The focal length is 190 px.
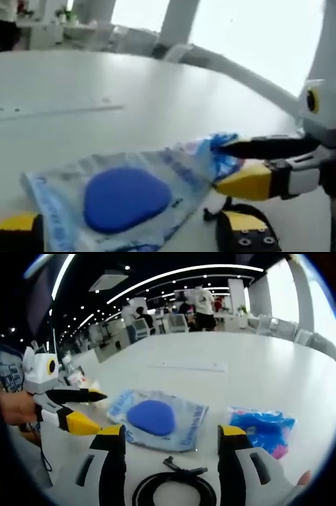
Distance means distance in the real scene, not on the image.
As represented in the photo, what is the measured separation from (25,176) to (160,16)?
3.494 metres

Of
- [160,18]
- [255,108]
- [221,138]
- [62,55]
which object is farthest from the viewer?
[160,18]

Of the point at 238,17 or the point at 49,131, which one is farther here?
the point at 238,17

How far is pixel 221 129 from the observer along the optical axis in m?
0.504

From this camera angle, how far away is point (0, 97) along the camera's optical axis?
0.894 feet

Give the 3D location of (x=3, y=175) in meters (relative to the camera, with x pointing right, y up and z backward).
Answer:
(-0.187, -0.057, -0.151)

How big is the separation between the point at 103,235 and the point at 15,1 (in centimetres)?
254.2

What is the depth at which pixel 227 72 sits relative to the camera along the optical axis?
2348 mm

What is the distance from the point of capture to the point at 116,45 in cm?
242.6

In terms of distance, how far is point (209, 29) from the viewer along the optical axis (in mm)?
2432

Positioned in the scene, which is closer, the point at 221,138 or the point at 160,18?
the point at 221,138

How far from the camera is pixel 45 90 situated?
1.169 ft

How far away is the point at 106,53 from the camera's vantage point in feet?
2.980

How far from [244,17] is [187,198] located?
256.5cm

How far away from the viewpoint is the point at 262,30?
190.9 centimetres

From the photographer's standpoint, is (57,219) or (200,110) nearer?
(57,219)

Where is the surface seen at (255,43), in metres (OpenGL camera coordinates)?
(1.142, 1.011, -2.022)

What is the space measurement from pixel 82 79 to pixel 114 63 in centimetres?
31.1

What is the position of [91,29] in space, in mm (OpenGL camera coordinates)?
(-1100, 1514, -2465)

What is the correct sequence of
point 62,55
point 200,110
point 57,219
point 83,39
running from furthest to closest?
point 83,39 > point 62,55 > point 200,110 > point 57,219

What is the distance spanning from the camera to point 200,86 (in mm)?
876

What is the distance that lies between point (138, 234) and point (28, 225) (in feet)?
0.401

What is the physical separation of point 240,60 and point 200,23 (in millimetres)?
862
